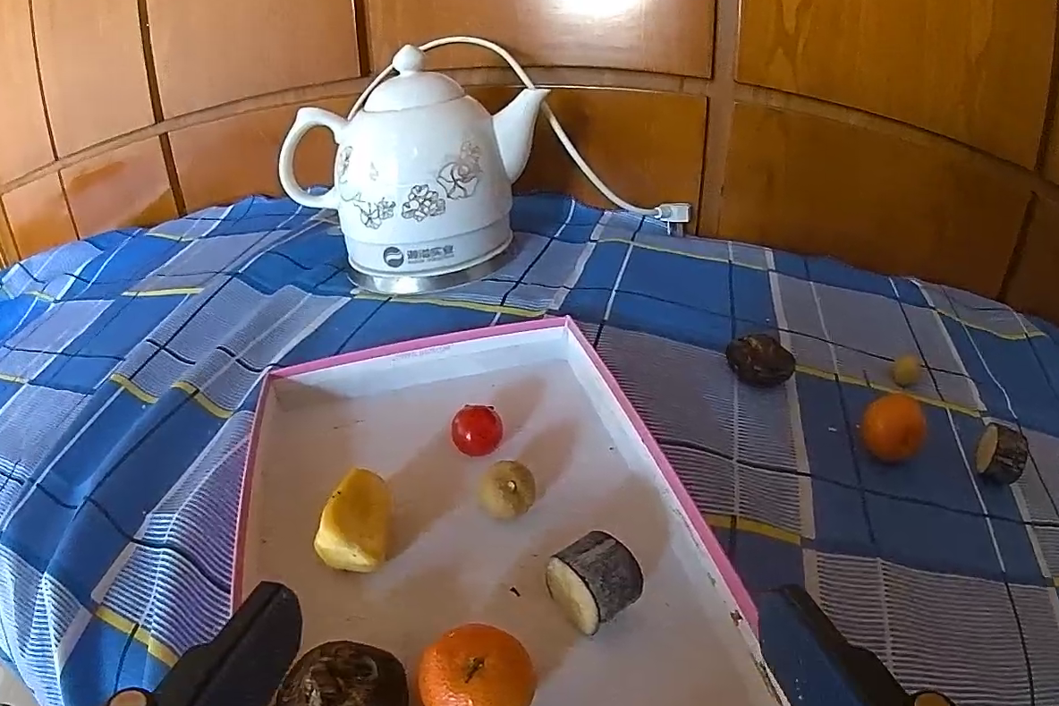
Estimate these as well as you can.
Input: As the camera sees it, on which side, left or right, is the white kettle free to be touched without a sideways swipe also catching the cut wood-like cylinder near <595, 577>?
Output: Left
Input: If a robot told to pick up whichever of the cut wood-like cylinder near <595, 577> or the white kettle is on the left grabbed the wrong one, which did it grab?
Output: The cut wood-like cylinder
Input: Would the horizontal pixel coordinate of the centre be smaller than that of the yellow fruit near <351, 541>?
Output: No
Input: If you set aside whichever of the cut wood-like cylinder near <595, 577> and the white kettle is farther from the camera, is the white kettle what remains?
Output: No
